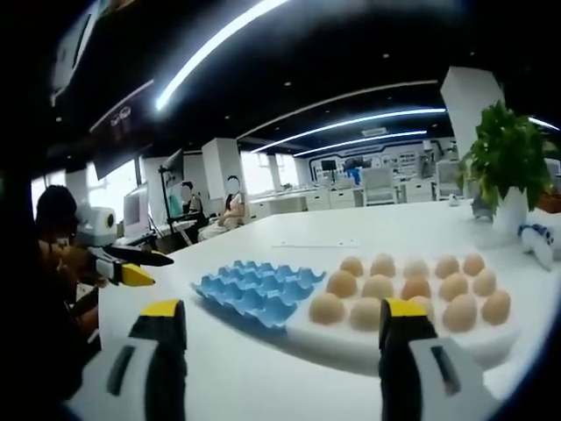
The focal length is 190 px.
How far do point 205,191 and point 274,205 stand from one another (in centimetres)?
263.0

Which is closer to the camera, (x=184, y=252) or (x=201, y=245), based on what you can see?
(x=184, y=252)

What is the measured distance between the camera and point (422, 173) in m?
2.385

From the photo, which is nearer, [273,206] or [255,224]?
[255,224]

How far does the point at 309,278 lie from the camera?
0.308m

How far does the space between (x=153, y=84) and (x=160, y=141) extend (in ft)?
7.426

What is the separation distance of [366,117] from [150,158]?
578.2 centimetres

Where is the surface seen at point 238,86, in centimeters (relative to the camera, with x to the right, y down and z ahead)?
(-72.3, -215.3, 240.9)

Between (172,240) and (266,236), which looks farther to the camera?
(172,240)

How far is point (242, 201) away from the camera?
251.2 centimetres

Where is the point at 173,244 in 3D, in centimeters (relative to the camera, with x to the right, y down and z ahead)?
(-137.1, 34.0, 201.7)

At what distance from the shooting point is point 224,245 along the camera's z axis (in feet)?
2.382

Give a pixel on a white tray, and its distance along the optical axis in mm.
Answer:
[350, 346], 139 mm

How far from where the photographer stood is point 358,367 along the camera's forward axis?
0.128 meters

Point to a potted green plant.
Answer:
[507, 161]

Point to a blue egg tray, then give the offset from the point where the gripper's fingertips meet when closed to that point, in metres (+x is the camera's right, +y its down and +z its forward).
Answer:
(255, 287), offset (-0.055, 0.056, 0.150)

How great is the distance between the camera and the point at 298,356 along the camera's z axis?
0.163 metres

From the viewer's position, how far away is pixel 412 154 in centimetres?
520.5

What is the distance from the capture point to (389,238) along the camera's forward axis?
1.481ft

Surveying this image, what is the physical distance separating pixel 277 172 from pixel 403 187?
4234 mm
